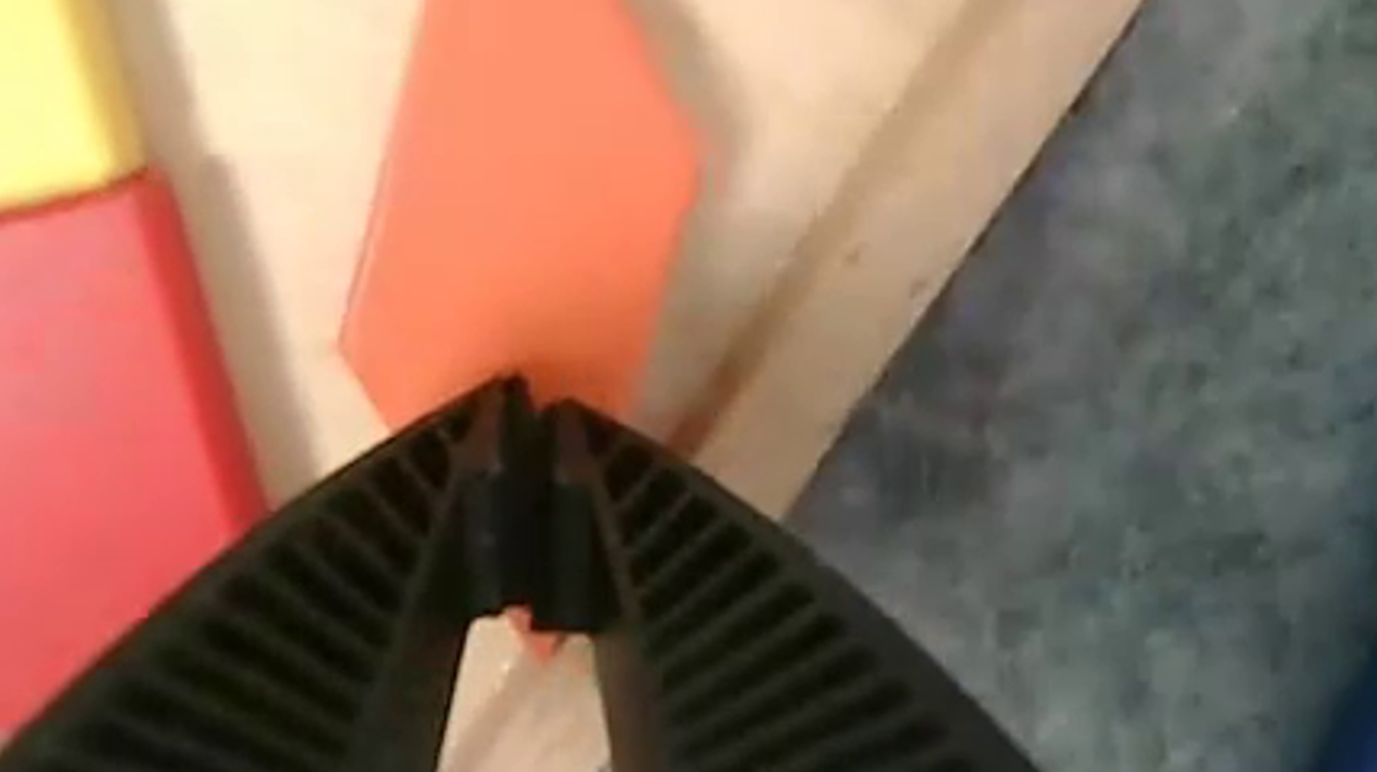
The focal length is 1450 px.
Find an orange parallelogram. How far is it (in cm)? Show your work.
Pixel: (532, 156)
Edges: (405, 88), (701, 164)
Apparent size = √((701 − 405)² + (164 − 88)²) = 306 px
Physical size ≈ 2.6 cm
Depth = focal length × physical size / apparent size = 1450 × 2.6 / 306 = 12.3 cm
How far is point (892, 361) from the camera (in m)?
0.13
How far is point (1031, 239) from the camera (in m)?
0.13
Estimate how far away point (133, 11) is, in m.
0.12
